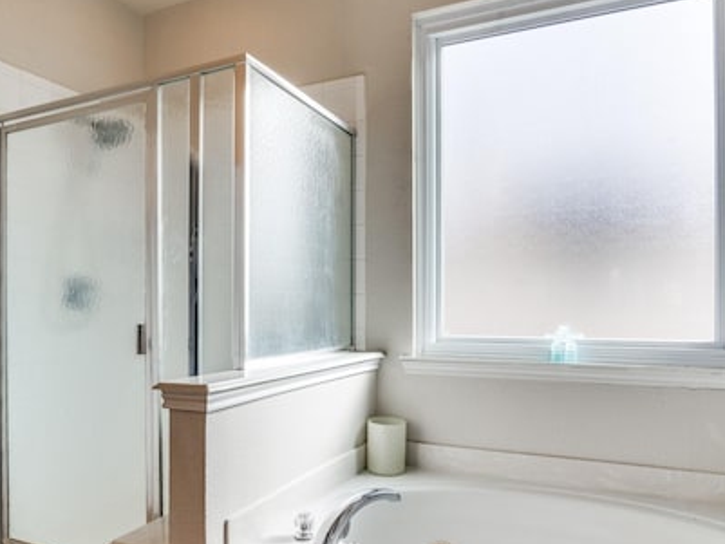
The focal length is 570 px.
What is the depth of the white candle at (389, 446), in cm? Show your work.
Opposite edges: (386, 416), (386, 476)
True span ≈ 22.2 cm
Apparent span = 476 - 416 = 60 px
Distance = focal length · true span / apparent span = 570 · 22.2 / 60 = 210.9 cm
